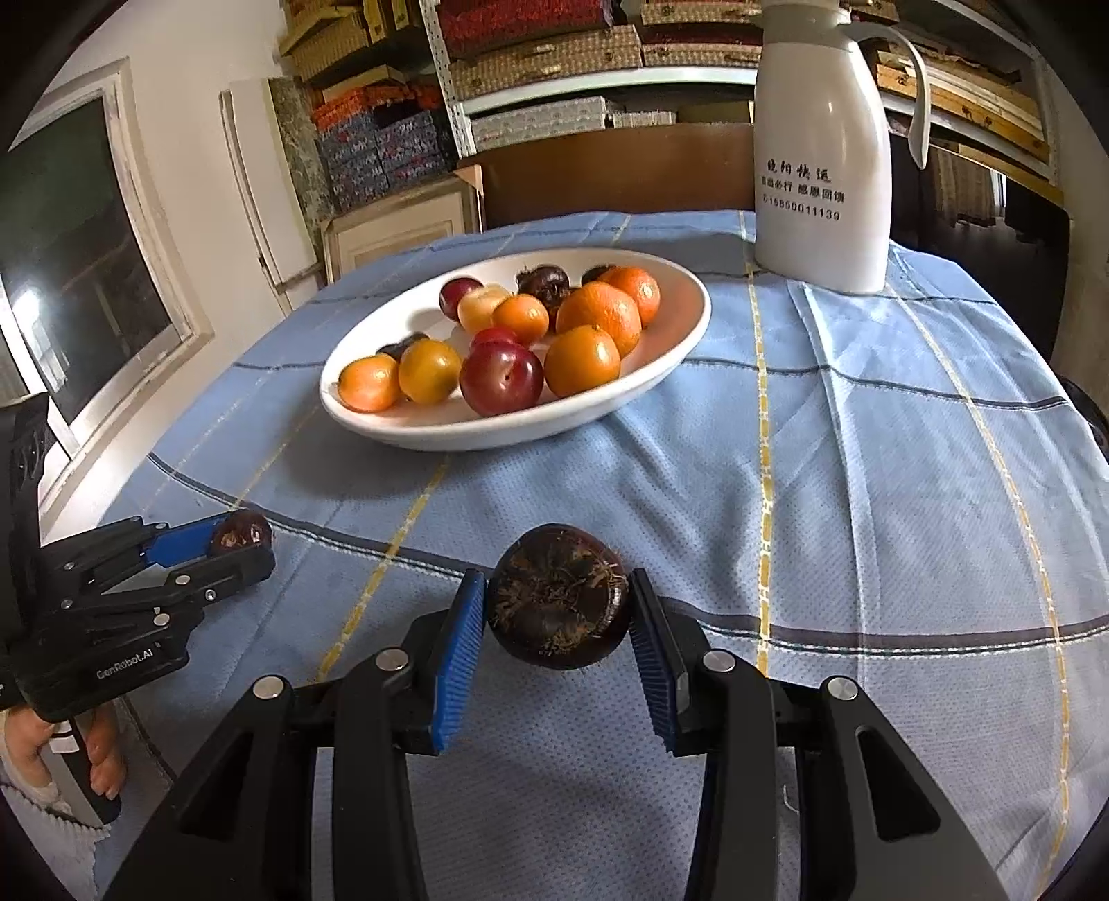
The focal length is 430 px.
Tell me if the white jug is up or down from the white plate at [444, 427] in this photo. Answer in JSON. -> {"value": "up"}
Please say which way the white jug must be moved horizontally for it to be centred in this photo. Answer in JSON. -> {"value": "left"}
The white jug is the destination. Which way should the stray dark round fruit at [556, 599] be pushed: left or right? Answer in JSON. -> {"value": "right"}
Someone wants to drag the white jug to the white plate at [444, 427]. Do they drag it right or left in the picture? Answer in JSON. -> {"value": "left"}
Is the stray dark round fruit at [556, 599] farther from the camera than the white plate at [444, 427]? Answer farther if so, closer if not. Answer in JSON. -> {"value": "closer"}
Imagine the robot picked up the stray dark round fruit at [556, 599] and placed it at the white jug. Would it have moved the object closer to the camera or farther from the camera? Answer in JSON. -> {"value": "farther"}
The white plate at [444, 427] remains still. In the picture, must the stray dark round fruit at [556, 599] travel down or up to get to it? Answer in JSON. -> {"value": "up"}
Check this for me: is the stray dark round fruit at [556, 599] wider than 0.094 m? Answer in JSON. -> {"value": false}
